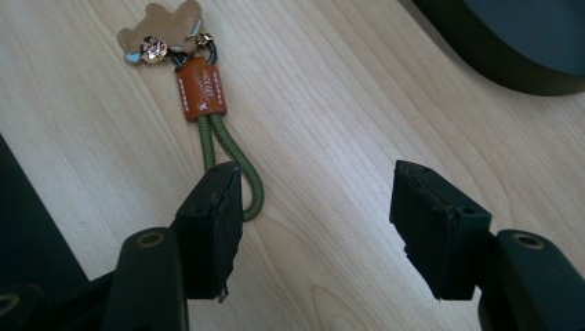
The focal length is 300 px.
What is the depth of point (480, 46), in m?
0.178
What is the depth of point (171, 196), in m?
0.181
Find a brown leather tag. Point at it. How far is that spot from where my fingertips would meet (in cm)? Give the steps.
Where the fingertips would meet: at (315, 182), depth ≈ 11.2 cm
Brown leather tag: at (197, 76), depth ≈ 17.7 cm
Forward = object depth - fingertip depth = 17.7 - 11.2 = 6.5 cm
Right of the fingertips ≈ -6.5 cm
Down from the fingertips ≈ -5.9 cm
Straight-line distance = √(forward² + right² + down²) = √(6.5² + (-6.5)² + (-5.9)²) = 10.9 cm
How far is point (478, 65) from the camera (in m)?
0.189
